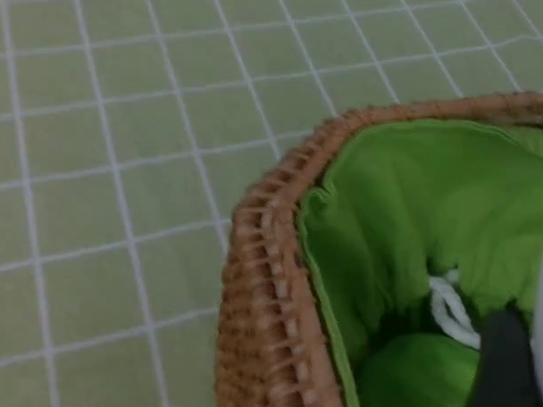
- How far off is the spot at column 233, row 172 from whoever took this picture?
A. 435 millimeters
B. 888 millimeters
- A.
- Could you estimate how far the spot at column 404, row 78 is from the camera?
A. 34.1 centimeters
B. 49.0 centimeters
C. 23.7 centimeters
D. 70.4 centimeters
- B.
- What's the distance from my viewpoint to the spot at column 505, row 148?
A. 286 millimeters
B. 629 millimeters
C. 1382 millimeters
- A.
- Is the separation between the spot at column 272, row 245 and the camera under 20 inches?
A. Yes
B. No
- A.
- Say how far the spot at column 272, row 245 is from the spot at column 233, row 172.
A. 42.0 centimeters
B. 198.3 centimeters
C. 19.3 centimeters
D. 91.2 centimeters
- C.
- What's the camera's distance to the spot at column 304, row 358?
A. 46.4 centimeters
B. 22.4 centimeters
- B.
